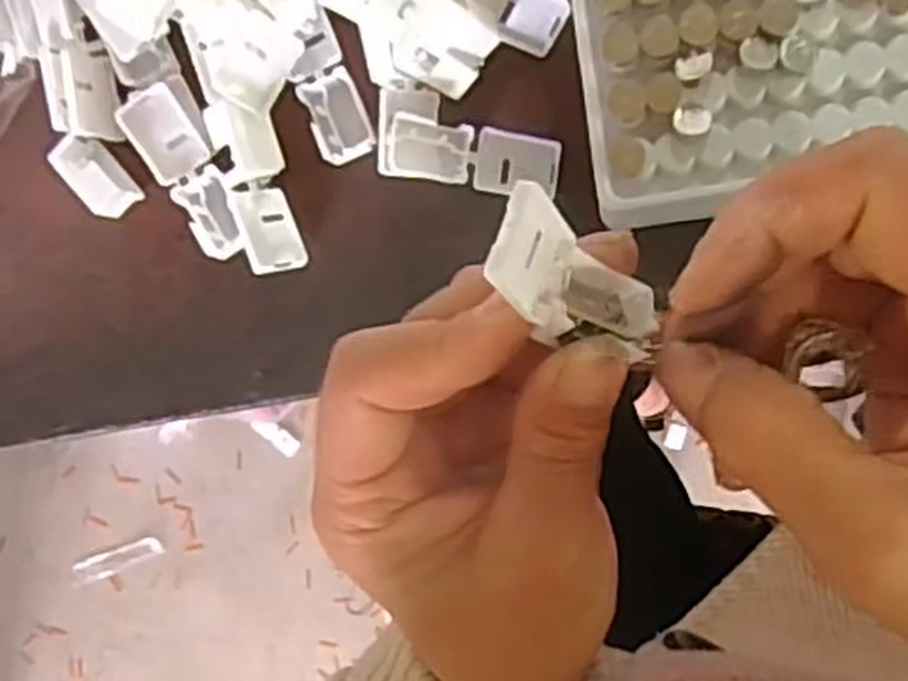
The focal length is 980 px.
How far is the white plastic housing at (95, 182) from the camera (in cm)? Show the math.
Edge pixels: (62, 138), (125, 215)
True span ≈ 3.3 cm
Span in the image = √((125 − 62)² + (215 − 138)²) = 99 px
Distance from the camera = focal length × true span / span in the image = 980 × 3.3 / 99 = 32.7 cm
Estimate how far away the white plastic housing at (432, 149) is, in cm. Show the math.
Edge pixels: (379, 143), (472, 154)
True span ≈ 3.0 cm
Span in the image = √((472 − 379)² + (154 − 143)²) = 94 px
Distance from the camera = focal length × true span / span in the image = 980 × 3.0 / 94 = 31.3 cm
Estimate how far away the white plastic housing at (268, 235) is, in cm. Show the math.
Edge pixels: (255, 183), (283, 273)
True span ≈ 3.1 cm
Span in the image = √((283 − 255)² + (273 − 183)²) = 94 px
Distance from the camera = focal length × true span / span in the image = 980 × 3.1 / 94 = 32.3 cm
